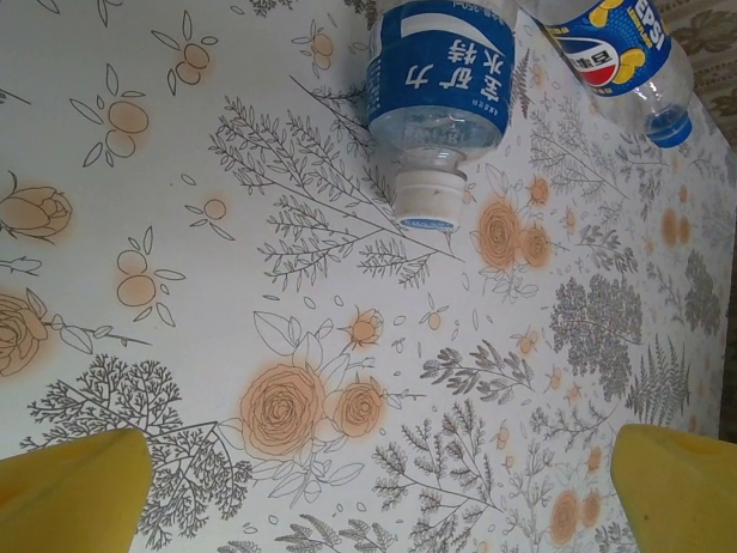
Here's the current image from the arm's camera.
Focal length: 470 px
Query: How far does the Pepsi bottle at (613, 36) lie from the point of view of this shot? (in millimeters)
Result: It's about 293mm away.
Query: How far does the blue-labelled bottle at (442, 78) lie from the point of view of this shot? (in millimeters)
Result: It's about 184mm away.
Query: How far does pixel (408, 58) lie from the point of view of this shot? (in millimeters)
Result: It's about 189mm away.
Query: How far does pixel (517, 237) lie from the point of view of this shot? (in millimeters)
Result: It's about 306mm away.
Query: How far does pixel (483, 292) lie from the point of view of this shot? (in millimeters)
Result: It's about 285mm away.
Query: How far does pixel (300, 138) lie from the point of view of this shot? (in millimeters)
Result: It's about 207mm away.
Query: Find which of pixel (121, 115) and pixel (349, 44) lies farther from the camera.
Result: The farther one is pixel (349, 44).
